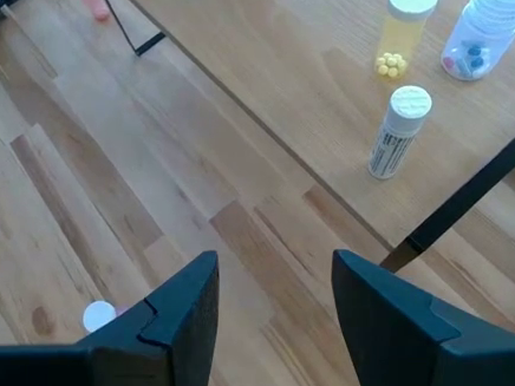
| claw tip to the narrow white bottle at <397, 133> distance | 11.6 centimeters |
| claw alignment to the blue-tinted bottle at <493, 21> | 12.9 centimeters right, 7.5 centimeters up |
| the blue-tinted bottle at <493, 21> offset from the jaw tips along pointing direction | 14.0 centimeters |
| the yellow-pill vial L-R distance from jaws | 8.2 centimeters right |
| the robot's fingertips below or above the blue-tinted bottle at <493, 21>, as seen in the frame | below |
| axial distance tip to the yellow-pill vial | 15.0 centimeters |
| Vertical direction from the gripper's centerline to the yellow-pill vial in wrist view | up |
